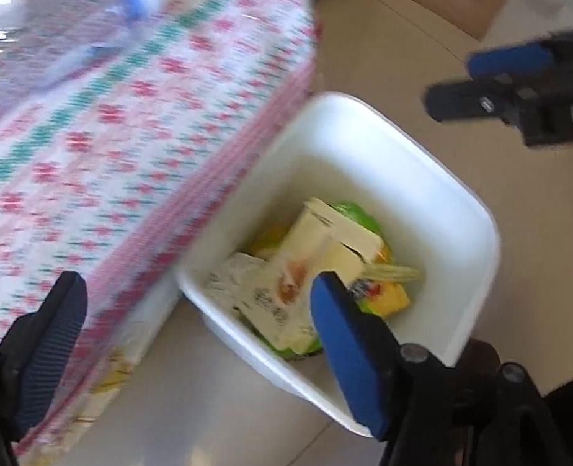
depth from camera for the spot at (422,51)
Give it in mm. 790 mm
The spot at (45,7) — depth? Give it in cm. 16.8 cm
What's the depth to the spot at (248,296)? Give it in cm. 41.7 cm
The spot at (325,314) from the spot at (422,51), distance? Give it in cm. 87.0 cm
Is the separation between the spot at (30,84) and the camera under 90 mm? no
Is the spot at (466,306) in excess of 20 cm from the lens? yes
